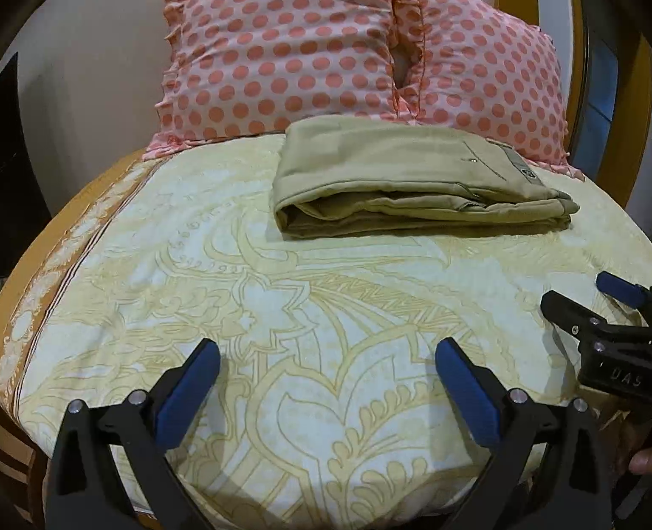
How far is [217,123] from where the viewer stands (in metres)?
0.371

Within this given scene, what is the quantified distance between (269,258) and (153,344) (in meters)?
0.088

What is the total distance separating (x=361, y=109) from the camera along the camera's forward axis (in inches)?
14.80

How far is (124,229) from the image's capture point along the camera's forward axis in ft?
0.651

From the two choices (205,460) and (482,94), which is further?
(482,94)

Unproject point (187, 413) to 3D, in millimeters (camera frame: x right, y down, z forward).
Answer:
(-50, 52, 73)

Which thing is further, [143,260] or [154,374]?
[143,260]

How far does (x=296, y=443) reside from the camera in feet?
0.276

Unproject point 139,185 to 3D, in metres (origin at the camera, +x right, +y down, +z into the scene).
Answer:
(-0.254, -0.109, 0.278)

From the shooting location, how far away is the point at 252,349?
116mm

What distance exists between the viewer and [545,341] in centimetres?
10.9

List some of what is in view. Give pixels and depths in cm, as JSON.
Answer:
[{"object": "khaki pants", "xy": [406, 179], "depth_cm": 16.6}, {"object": "pale yellow patterned sheet", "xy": [287, 311], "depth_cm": 13.2}]

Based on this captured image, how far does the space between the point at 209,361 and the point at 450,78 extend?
1.751ft

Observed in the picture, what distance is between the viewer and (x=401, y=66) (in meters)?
0.416

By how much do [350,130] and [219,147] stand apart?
20.8 cm

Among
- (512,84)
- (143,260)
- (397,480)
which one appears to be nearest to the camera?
(397,480)

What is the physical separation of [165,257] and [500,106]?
21.70 inches

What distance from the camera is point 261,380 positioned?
4.12 inches
